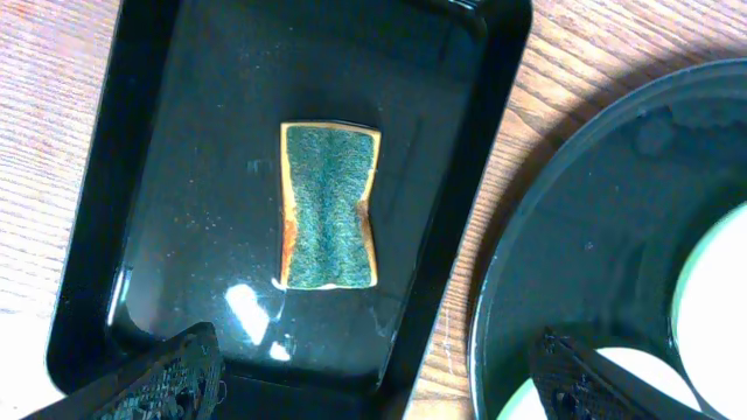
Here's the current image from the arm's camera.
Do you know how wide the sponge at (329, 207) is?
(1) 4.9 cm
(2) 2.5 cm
1

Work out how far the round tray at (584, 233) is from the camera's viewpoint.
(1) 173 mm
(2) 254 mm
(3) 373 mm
2

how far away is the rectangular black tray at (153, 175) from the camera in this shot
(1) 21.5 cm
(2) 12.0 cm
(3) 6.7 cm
1

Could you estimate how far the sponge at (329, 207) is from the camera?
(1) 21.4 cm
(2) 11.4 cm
1

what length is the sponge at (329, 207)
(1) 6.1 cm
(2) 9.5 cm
2

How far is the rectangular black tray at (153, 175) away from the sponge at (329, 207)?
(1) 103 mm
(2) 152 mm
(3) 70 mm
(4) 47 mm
1

